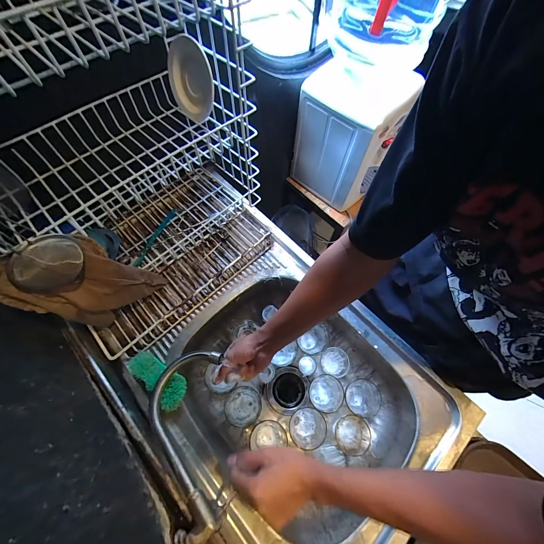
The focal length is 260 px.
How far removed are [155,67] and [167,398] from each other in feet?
2.085

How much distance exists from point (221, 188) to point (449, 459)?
2.545 ft

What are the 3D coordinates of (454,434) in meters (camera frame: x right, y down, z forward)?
(0.348, 0.310, 0.496)

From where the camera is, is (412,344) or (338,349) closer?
(412,344)

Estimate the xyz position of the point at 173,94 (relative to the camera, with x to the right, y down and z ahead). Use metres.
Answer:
(-0.205, -0.368, 0.539)

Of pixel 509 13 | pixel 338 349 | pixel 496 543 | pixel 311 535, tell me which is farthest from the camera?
pixel 338 349

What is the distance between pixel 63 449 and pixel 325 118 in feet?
3.256

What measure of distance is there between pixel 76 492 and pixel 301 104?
41.55 inches

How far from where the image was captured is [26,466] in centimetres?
24.7

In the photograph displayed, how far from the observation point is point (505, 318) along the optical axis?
328mm

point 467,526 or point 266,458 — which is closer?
point 467,526

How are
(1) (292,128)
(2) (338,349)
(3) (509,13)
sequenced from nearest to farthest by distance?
1. (3) (509,13)
2. (2) (338,349)
3. (1) (292,128)

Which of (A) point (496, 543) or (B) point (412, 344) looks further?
(B) point (412, 344)

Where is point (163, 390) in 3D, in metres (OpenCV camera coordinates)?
(-0.198, 0.216, 0.475)

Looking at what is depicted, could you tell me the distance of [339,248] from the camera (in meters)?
0.368

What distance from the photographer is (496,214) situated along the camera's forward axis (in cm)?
24.1

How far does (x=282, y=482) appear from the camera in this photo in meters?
0.360

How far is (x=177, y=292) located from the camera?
1.955 ft

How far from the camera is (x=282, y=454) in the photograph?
1.314 ft

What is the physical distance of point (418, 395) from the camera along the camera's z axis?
1.742ft

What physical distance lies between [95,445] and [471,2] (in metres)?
0.590

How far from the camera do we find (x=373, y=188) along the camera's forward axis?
12.13 inches

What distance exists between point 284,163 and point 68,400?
3.428 ft
